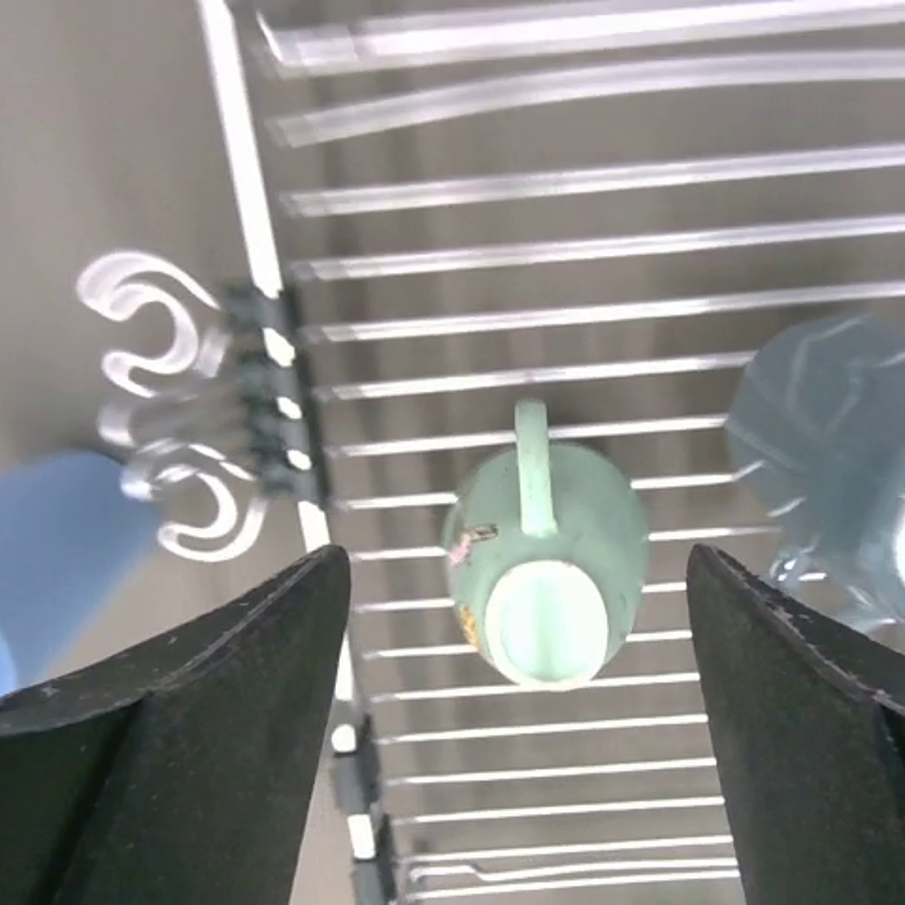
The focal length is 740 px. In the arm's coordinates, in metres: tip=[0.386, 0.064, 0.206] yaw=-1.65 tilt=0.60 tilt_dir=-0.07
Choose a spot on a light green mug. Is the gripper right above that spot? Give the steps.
Light green mug: pixel (545, 528)
Spot straight below the gripper: (522, 426)
Offset right in the picture ≈ 0.009 m
Offset up in the picture ≈ -0.032 m
Picture right, in the arm's axes = (cos(yaw), sin(yaw)) = (cos(-1.65), sin(-1.65)) = (-0.079, -0.997)
Picture up, in the arm's axes = (-sin(yaw), cos(yaw)) = (0.997, -0.079)
Move = offset right × picture right + offset up × picture up = 0.009 × (-0.079, -0.997) + (-0.032) × (0.997, -0.079) = (-0.033, -0.006) m
Goal = tip + move = (0.386, 0.064) + (-0.033, -0.006) = (0.353, 0.058) m
Distance to move = √((-0.033)² + (-0.006)²) = 0.034 m
Lined up (within 0.02 m)? 0.034 ≥ 0.02, so no
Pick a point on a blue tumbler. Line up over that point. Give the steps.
Blue tumbler: pixel (34, 542)
Spot straight below the gripper: (522, 426)
Offset right in the picture ≈ -0.176 m
Offset up in the picture ≈ -0.043 m
Picture right, in the arm's axes = (cos(yaw), sin(yaw)) = (cos(-1.65), sin(-1.65)) = (-0.079, -0.997)
Picture up, in the arm's axes = (-sin(yaw), cos(yaw)) = (0.997, -0.079)
Move = offset right × picture right + offset up × picture up = -0.176 × (-0.079, -0.997) + (-0.043) × (0.997, -0.079) = (-0.029, 0.179) m
Goal = tip + move = (0.386, 0.064) + (-0.029, 0.179) = (0.357, 0.243) m
Distance to move = √((-0.029)² + 0.179²) = 0.181 m
Lined up already (within 0.02 m)? 0.181 ≥ 0.02, so no
